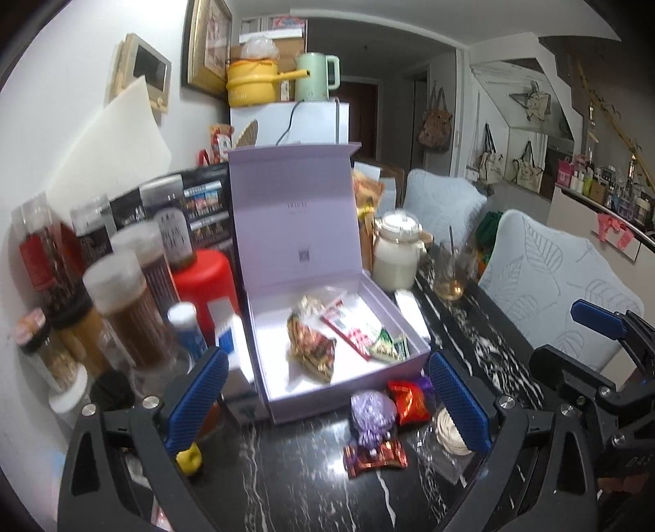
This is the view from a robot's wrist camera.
(1) Tell me how far it is between the point at (x=459, y=156) and the point at (x=437, y=268). (Unit: centimetres) Just the number.
Solution: 172.4
(2) Camera-to-point at (x=192, y=432) range (centimetres)? Just the number.
Solution: 6.5
(3) How far from the camera would you say the point at (x=437, y=268) is (centimetres)? Just the number.
Solution: 49.6
(4) how far away is the point at (x=351, y=384) from the camera in this shot
(Unit: centimetres) Just the number.
Solution: 28.0
(5) Estimate the distance between the camera and the point at (x=142, y=247). (Unit: centimetres) Just the number.
Solution: 19.4
